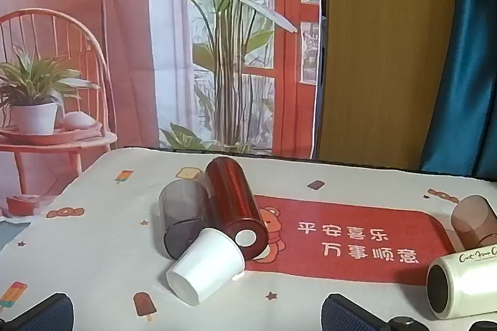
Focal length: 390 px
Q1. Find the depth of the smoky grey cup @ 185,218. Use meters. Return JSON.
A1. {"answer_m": 0.450}

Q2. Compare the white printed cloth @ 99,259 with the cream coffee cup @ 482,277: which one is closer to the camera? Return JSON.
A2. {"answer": "cream coffee cup"}

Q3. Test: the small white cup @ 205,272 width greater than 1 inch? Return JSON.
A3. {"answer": true}

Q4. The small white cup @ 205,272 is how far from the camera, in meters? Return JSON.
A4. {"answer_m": 0.392}

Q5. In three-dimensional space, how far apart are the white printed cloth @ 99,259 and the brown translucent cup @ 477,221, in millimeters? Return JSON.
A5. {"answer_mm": 511}

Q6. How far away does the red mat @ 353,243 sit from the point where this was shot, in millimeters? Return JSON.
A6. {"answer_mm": 487}

